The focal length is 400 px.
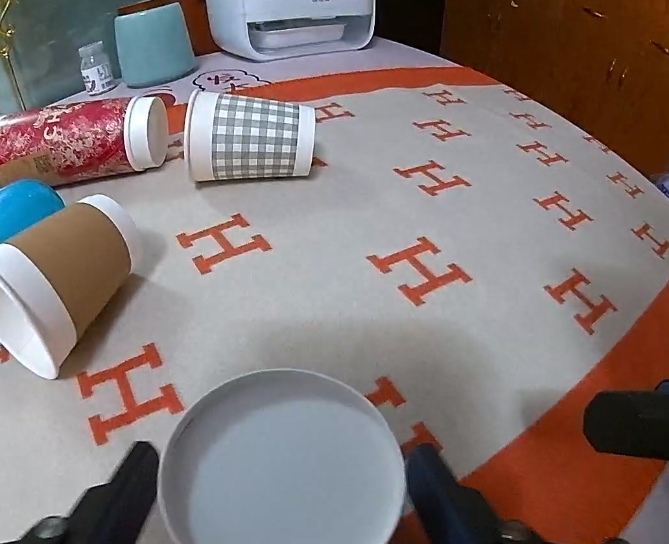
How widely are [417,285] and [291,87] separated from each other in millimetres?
338

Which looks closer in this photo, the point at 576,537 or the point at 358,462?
the point at 358,462

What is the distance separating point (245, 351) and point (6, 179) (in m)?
0.273

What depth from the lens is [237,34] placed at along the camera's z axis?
0.516m

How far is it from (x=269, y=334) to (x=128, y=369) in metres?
0.071

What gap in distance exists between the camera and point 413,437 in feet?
0.510

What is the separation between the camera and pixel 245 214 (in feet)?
0.844

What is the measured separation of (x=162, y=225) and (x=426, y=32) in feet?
7.687

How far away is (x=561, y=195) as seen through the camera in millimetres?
315

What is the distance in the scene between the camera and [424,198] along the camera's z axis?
28.4 cm

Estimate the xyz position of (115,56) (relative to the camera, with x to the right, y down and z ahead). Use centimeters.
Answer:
(-33.0, -37.1, 51.1)

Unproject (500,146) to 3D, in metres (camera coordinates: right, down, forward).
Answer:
(0.170, -0.133, 0.370)

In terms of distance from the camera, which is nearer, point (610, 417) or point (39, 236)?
point (610, 417)

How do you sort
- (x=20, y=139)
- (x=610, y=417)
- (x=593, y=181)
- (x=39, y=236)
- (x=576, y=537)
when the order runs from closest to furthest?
(x=610, y=417) → (x=576, y=537) → (x=39, y=236) → (x=20, y=139) → (x=593, y=181)

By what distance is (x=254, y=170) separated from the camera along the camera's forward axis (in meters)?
0.268

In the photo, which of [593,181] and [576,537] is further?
[593,181]

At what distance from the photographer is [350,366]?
0.180 metres

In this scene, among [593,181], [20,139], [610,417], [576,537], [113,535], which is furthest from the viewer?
[593,181]

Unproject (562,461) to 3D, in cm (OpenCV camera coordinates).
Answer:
(11.0, 8.0, 14.9)

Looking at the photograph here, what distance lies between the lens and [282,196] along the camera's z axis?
0.898 feet

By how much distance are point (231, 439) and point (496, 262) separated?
20.9 cm

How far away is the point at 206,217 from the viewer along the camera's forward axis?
0.835 feet

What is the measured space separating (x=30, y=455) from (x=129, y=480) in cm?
11.2
